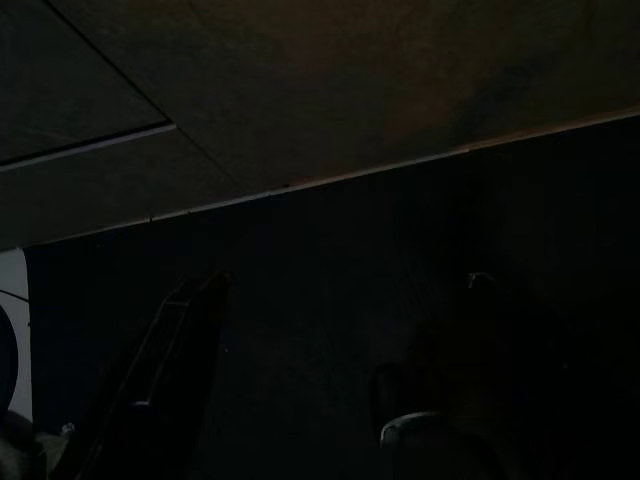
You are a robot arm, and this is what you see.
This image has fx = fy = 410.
Can you tell if point 129,163 is more than 1000 millimetres away from the camera?
no
Range to the dark floor mat at 400,300? Give it in millimeters. Digits only.
684
Please tell me the depth of point 245,222 as seen from the camera. Give it in millimeters. Digits only.
743
Depth reading at point 265,356? Give it in millimeters. Digits only.
699
How far apart, point to point, are point 245,222 and the dark floor mat at 400,300? Give it in millimeters. Digits only.
310
Depth reading at point 121,74? Give it in millimeters. Digits only.
330
Could you estimate how far point 378,310 is from the camera? Give it in millimeters. Digits only.
686
Please report the distance between the lens and point 200,120. Give it in millimeters. Digits only.
420
